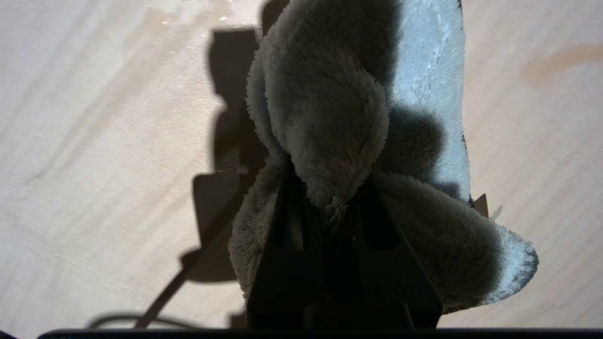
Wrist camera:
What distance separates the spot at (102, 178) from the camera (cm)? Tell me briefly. 14 centimeters or so.
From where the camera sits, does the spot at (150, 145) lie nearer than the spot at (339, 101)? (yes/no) No.
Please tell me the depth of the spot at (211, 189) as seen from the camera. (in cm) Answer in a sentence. The spot at (211, 189) sits about 14 centimeters away.
